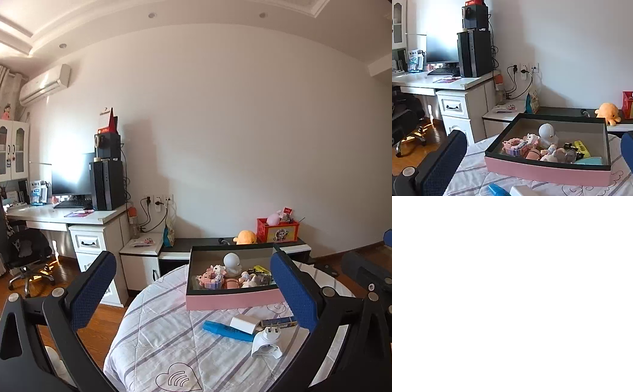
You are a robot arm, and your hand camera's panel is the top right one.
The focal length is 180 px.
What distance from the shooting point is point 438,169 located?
0.270 ft

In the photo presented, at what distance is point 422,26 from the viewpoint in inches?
78.52

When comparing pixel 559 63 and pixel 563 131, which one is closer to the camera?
pixel 563 131

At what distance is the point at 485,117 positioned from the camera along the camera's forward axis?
1458 mm

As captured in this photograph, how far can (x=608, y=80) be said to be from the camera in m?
1.367

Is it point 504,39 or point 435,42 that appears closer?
point 504,39

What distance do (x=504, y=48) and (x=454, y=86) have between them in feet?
2.022

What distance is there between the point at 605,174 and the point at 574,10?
136.1 centimetres

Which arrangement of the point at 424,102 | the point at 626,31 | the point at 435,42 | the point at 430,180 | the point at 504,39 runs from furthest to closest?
the point at 424,102 → the point at 435,42 → the point at 504,39 → the point at 626,31 → the point at 430,180

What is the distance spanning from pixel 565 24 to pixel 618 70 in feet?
1.931

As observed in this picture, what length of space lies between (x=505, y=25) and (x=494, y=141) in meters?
1.347

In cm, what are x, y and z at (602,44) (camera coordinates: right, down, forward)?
(71.2, -42.3, 130.8)

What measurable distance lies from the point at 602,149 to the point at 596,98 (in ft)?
3.667

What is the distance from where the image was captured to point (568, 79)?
149.9 cm

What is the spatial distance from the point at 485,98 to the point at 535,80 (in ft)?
1.550

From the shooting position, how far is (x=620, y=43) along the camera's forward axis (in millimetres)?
1245

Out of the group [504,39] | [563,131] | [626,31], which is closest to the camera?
[563,131]

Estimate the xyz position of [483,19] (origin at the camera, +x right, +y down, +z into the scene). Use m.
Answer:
(-0.262, -0.662, 1.464)

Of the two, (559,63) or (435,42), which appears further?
(435,42)

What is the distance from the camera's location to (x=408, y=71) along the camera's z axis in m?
2.174

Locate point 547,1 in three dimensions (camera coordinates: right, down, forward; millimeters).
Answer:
(275, -805, 1376)

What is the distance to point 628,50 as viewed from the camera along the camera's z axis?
123.5 cm

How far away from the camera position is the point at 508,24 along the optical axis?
61.52 inches
